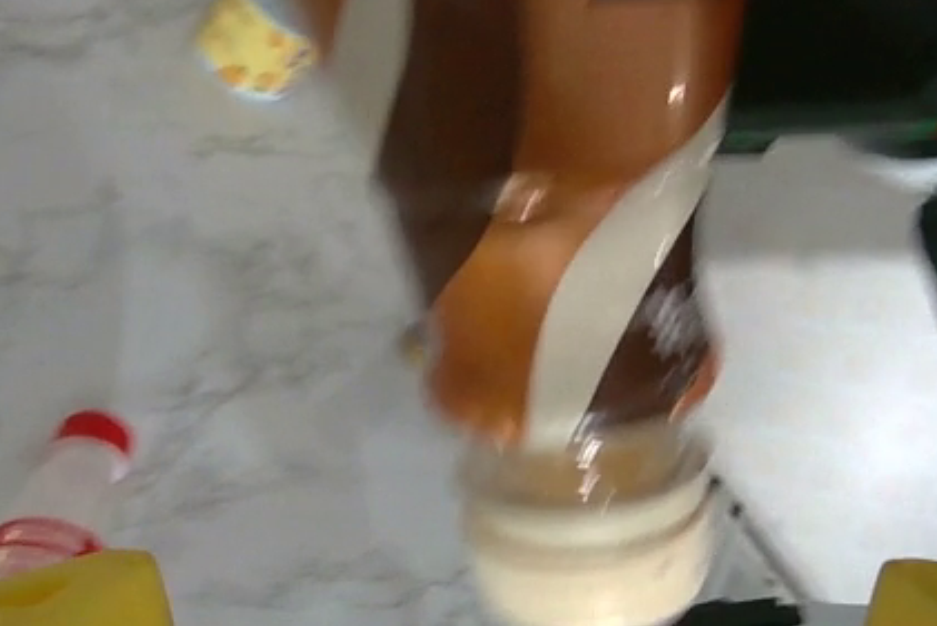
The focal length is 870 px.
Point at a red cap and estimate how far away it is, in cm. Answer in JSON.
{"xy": [99, 426], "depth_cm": 36.1}
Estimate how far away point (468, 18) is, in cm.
8.0
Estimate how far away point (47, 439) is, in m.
0.372
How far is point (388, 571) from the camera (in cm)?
45.8
